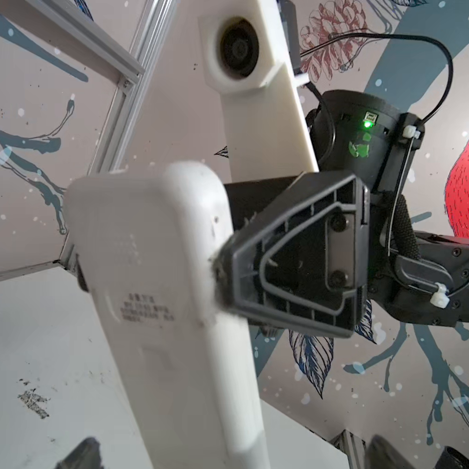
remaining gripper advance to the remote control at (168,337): 0.5 inches.
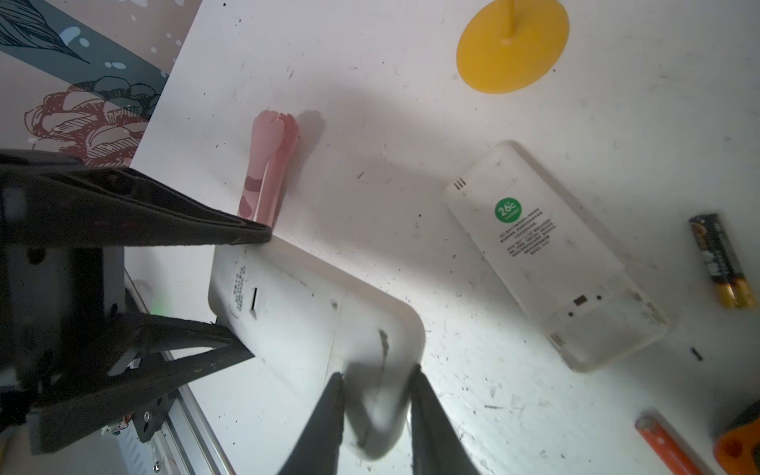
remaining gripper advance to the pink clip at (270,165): 7.6 inches.
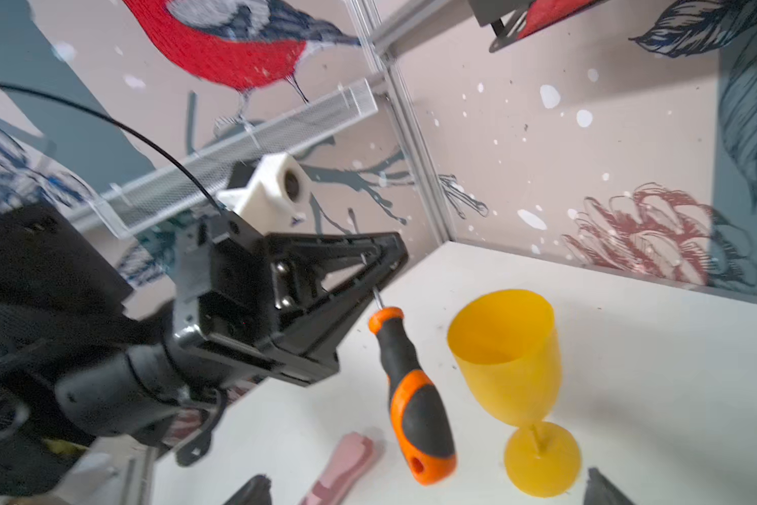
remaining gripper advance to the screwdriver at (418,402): 2.1 inches.
